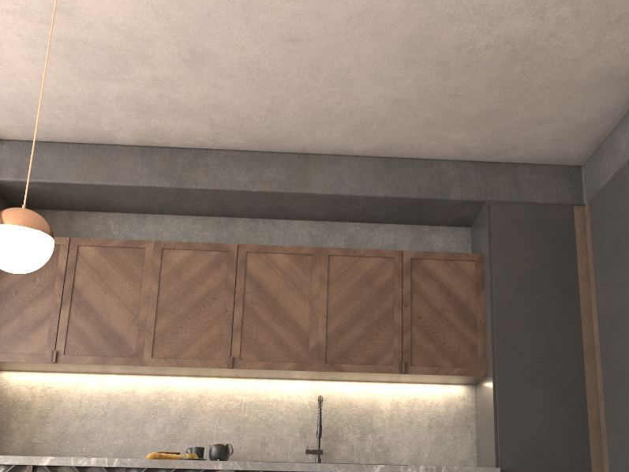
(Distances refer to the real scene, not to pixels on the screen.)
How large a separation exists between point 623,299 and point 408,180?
1620mm

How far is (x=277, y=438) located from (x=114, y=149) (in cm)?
227

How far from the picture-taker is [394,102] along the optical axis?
4.27 meters

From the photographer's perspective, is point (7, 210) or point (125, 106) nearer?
point (7, 210)

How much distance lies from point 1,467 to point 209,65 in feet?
8.62

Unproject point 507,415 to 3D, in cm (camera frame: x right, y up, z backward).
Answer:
(121, -113, -426)

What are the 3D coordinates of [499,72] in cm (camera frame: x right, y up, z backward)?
(103, 90, -394)

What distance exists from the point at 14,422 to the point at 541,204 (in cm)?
389

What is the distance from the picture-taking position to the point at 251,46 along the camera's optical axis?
151 inches

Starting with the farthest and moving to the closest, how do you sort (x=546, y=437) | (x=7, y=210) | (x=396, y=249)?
(x=396, y=249) → (x=546, y=437) → (x=7, y=210)

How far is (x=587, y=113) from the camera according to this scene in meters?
4.29

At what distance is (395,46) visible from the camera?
378cm

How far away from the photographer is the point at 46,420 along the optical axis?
15.5 feet

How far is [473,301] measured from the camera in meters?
4.70

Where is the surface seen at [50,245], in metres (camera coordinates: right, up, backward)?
(-0.96, -0.04, -2.59)

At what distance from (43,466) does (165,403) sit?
0.93 metres

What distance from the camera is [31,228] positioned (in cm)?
252

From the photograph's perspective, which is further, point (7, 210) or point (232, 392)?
point (232, 392)

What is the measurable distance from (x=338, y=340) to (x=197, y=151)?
162 centimetres

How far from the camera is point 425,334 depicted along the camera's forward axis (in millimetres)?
4609

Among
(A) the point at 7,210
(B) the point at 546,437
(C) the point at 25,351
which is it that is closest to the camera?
(A) the point at 7,210

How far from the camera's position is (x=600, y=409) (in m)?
4.26
